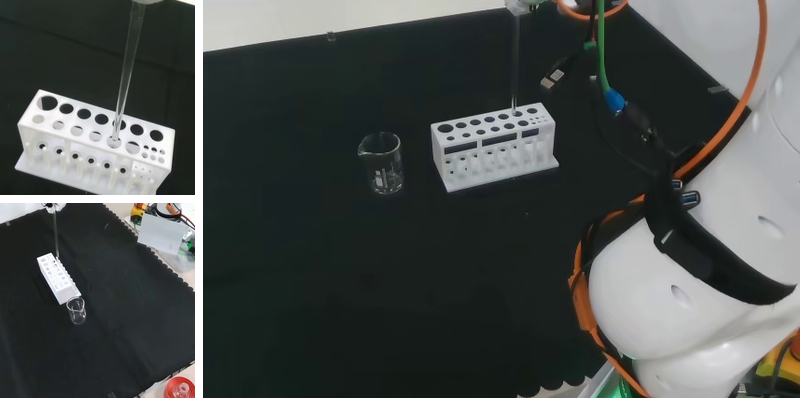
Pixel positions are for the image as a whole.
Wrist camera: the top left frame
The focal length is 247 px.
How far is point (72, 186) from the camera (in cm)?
39.8
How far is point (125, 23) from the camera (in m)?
0.710
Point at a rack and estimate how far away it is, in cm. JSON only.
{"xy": [91, 142], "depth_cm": 35.3}
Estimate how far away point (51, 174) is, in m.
0.401
